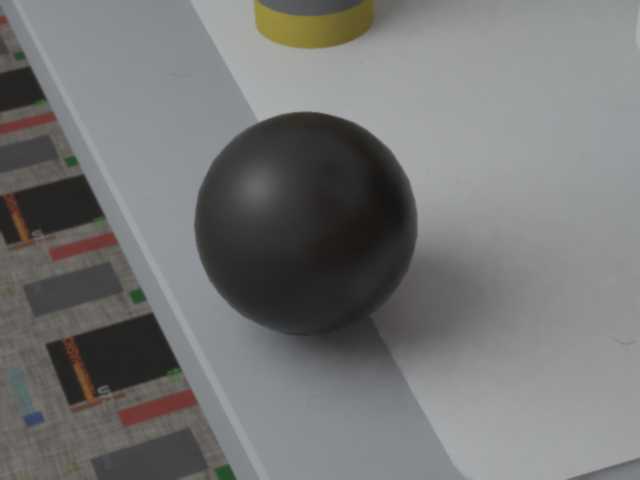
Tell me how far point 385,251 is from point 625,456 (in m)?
0.087

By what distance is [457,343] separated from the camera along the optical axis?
42.1 cm

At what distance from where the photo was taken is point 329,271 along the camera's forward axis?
0.386 m

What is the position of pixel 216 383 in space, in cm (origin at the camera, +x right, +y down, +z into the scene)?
(-3.1, 4.3, 41.5)

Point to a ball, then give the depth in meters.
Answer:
[306,223], 0.382 meters

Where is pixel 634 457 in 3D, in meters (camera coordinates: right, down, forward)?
(0.086, 0.060, 0.382)

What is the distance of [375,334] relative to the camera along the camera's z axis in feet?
1.404

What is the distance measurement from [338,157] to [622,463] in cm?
11.5

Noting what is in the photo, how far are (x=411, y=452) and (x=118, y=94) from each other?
0.221 meters

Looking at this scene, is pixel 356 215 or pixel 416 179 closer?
pixel 356 215

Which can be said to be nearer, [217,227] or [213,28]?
[217,227]

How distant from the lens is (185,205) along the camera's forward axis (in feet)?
1.590

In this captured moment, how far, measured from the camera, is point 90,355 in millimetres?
1338

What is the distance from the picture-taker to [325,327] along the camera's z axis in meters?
0.403

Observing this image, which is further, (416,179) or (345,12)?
(345,12)

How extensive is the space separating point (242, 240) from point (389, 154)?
0.170ft

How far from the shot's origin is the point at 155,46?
57.2 cm

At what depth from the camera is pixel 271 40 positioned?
56.8cm
